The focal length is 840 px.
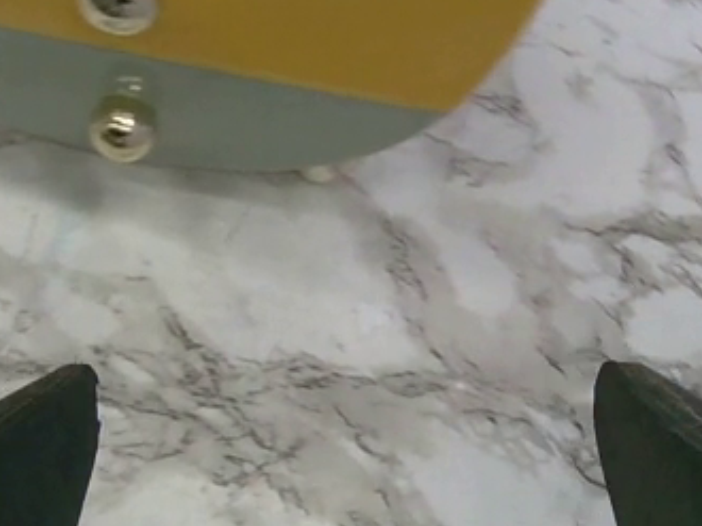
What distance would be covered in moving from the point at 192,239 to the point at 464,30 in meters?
0.16

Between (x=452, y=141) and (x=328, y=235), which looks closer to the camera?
(x=328, y=235)

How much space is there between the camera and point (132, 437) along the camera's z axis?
1.047 feet

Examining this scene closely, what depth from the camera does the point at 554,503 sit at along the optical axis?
1.139 ft

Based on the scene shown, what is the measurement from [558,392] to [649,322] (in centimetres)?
6.1

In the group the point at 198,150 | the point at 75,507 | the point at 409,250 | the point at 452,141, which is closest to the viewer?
the point at 75,507

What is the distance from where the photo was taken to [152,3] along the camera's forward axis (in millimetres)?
224

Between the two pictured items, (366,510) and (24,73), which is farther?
(366,510)

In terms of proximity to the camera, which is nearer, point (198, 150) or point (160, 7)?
point (160, 7)

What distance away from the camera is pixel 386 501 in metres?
0.33

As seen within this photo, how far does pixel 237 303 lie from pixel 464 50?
14.9cm

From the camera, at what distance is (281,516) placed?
1.055 feet

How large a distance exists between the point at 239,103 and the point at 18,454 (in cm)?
18.8

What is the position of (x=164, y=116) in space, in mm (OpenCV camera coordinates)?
(-65, -52, 299)

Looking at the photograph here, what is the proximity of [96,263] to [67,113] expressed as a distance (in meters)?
0.06

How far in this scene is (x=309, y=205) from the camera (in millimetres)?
367

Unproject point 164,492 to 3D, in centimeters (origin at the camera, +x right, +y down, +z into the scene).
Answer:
(-6.9, 8.6, 31.5)

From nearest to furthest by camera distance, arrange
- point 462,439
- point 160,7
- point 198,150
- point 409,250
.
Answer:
1. point 160,7
2. point 198,150
3. point 462,439
4. point 409,250

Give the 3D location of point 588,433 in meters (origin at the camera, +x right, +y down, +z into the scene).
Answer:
(0.104, 0.074, 0.361)

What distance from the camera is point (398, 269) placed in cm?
36.7

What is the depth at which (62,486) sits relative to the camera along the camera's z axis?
132mm

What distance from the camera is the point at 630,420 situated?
0.416 ft

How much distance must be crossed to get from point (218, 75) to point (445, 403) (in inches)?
6.51
